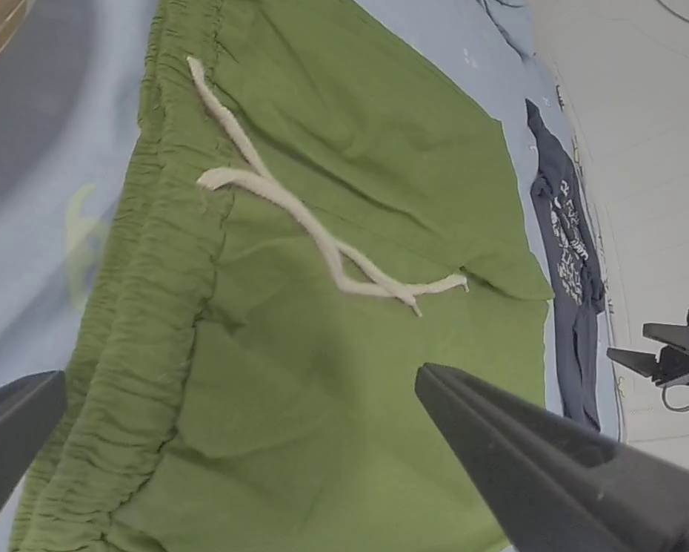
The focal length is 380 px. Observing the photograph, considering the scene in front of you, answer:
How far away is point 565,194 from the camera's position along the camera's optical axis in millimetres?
713

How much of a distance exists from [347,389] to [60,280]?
138mm

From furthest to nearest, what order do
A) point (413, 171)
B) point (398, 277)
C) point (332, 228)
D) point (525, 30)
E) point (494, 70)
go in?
point (525, 30), point (494, 70), point (413, 171), point (398, 277), point (332, 228)

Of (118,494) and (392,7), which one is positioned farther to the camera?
(392,7)

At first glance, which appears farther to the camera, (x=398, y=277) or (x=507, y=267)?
(x=507, y=267)

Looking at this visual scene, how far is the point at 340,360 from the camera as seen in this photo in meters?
0.188

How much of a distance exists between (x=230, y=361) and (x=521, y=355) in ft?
1.209

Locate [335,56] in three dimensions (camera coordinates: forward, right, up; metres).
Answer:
(0.235, 0.000, 0.146)

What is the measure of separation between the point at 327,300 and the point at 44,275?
4.85 inches

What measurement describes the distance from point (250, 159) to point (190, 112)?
0.036 metres

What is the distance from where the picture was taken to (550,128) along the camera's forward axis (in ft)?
2.879

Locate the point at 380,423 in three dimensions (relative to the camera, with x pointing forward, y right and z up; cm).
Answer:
(22.6, 2.3, -8.5)

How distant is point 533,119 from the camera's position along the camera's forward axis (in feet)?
2.267

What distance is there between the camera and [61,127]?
0.414ft

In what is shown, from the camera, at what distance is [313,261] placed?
17.3 cm

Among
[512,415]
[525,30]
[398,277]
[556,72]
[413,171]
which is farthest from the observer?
[556,72]

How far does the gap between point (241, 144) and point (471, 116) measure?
37.5 cm

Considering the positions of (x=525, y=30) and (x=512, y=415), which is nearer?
(x=512, y=415)

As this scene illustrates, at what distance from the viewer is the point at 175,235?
0.128 metres

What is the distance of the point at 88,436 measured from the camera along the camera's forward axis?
0.102m

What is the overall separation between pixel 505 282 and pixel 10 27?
1.307 feet

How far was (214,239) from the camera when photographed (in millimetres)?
139

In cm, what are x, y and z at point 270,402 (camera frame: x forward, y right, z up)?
(15.3, -2.8, -5.1)
